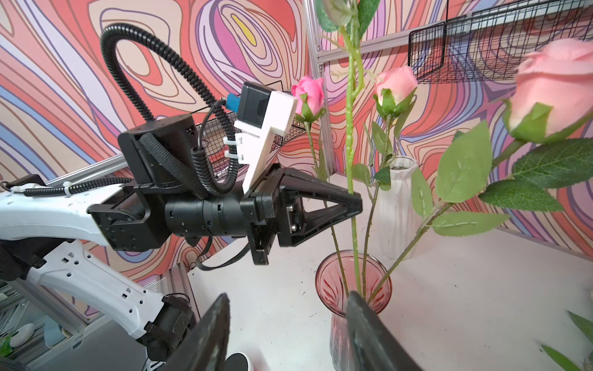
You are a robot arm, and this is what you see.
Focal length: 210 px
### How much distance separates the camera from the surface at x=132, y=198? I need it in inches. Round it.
approx. 9 in

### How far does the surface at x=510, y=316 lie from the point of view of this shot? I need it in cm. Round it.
approx. 38 cm

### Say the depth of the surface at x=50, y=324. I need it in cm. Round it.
approx. 58 cm

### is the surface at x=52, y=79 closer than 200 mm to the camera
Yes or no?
no

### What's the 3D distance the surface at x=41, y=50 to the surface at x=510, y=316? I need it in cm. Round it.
approx. 106 cm

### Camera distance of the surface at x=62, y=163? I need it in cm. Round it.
approx. 50 cm

